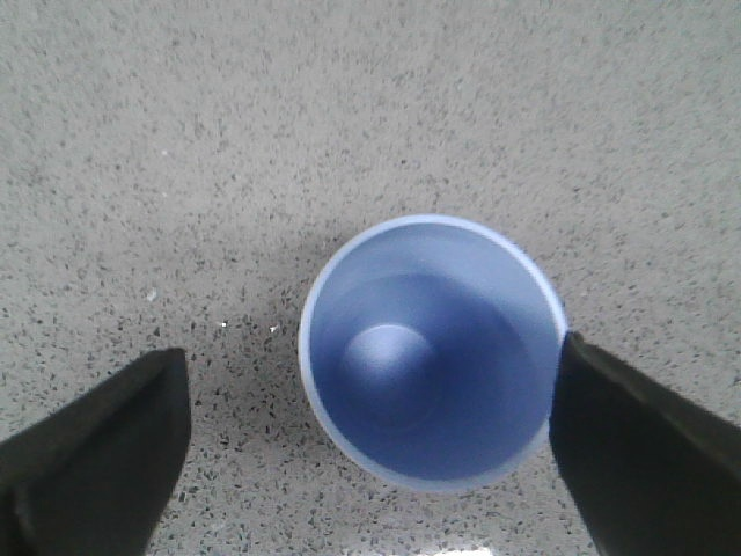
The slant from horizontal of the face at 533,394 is 83°.
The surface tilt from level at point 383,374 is 1°.
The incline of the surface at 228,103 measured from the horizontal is 0°.
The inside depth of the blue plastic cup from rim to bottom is 10.6 centimeters.
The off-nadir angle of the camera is 17°.
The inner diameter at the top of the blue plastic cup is 7.3 centimeters.
